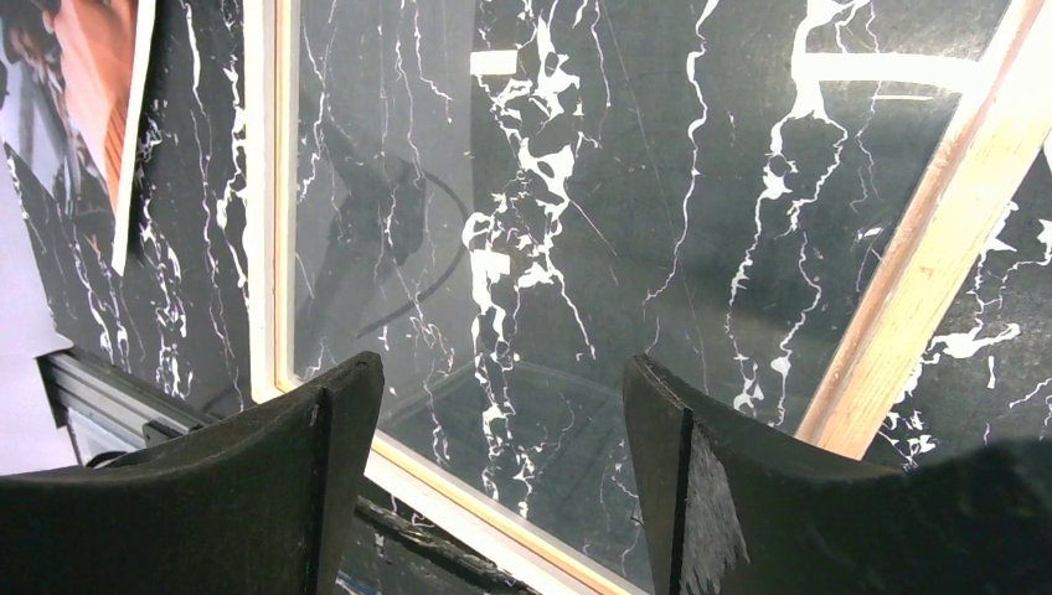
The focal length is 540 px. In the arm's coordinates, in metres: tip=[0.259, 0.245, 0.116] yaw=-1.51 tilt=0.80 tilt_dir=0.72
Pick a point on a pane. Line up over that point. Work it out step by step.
Pane: pixel (629, 197)
Going straight down, the gripper lands at: (631, 290)
Offset right in the image ~ -0.003 m
Offset up in the image ~ 0.039 m
Image right, in the arm's axes = (cos(yaw), sin(yaw)) = (cos(-1.51), sin(-1.51)) = (0.061, -0.998)
Image up, in the arm's axes = (-sin(yaw), cos(yaw)) = (0.998, 0.061)
Move = offset right * image right + offset up * image up = -0.003 * (0.061, -0.998) + 0.039 * (0.998, 0.061) = (0.039, 0.005) m
New position = tip + move = (0.259, 0.245) + (0.039, 0.005) = (0.298, 0.250) m
Distance to move = sqrt(0.039**2 + 0.005**2) = 0.039 m
Already lined up (within 0.02 m)? 0.039 >= 0.02, so no
